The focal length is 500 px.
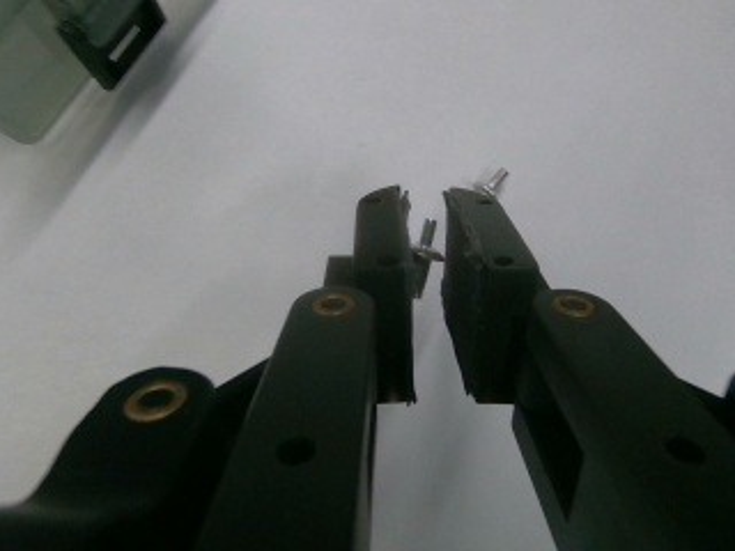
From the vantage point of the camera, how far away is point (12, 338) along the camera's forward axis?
0.13m

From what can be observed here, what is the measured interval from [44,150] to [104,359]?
0.06 m

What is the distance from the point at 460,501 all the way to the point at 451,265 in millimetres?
66

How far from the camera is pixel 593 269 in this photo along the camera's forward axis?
0.476 ft

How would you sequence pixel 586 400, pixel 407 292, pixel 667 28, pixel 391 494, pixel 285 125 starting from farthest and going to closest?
pixel 667 28 → pixel 285 125 → pixel 391 494 → pixel 407 292 → pixel 586 400

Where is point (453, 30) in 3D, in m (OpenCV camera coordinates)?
(0.028, -0.080, 0.160)

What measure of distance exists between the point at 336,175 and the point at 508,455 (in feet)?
0.30

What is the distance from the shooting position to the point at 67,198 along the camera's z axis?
13.6cm

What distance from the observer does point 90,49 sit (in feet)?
0.41

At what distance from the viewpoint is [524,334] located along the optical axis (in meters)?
0.08

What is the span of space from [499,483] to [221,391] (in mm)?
89

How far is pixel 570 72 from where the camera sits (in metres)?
0.16

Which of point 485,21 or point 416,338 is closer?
point 416,338

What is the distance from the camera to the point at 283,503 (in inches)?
1.85

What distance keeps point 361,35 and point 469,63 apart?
3.5 centimetres

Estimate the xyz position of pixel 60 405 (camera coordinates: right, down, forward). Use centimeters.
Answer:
(-7.5, 3.2, 12.4)

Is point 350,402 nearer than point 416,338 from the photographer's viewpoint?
Yes

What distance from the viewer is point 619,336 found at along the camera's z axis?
6.9 centimetres

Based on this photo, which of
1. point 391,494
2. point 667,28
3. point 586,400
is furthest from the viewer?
point 667,28

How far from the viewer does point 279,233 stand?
0.14m

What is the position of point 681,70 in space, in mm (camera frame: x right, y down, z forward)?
(109, -71, 165)

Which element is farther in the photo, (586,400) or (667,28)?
(667,28)
